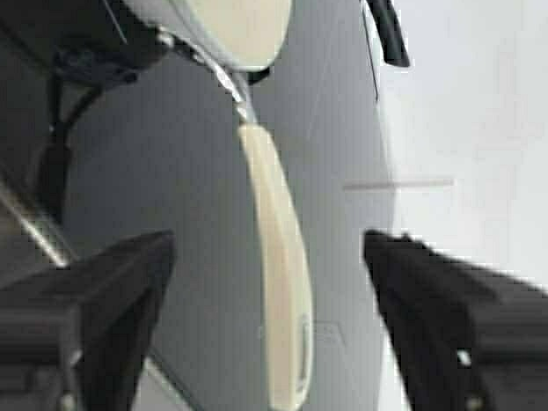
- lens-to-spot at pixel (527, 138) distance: 0.90 m
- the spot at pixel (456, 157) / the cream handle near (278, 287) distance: 0.80 m
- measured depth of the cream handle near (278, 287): 0.22 m
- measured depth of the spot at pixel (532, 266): 1.06 m
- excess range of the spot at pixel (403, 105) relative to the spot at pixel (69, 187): 0.72 m
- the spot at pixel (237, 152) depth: 0.31 m
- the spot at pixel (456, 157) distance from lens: 0.95 m
